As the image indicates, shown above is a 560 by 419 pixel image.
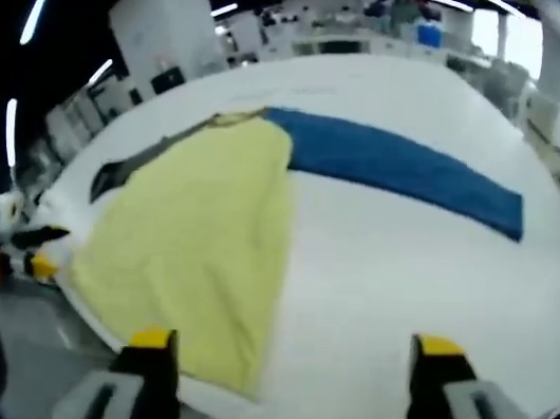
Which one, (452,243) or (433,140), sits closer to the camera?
(452,243)

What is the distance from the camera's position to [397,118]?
31.4 cm

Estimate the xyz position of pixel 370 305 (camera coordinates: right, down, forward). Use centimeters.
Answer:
(6.6, 6.9, 14.0)

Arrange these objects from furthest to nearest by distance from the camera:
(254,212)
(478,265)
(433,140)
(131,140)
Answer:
(131,140), (433,140), (254,212), (478,265)

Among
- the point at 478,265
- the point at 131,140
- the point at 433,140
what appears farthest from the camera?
the point at 131,140

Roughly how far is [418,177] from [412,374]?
0.681 ft

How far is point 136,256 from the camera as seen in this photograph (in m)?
0.23

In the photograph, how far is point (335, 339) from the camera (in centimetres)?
13.0

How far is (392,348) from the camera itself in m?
0.11

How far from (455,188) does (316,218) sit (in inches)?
6.55

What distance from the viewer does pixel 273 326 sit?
14.6cm

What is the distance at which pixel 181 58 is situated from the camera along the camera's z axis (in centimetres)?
207.6

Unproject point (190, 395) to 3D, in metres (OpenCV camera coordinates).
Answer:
(-0.072, 0.140, 0.115)

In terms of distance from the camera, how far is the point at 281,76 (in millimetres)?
630

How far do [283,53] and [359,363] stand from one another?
255.5cm

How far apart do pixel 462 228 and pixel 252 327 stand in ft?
0.68

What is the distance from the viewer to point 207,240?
216 mm

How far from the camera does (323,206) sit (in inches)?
8.48

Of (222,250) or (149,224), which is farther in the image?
(149,224)

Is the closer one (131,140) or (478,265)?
(478,265)

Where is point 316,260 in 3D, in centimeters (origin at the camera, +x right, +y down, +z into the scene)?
(3.0, 4.2, 17.7)

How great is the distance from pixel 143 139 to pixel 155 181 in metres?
0.34

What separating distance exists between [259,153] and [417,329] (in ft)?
0.89
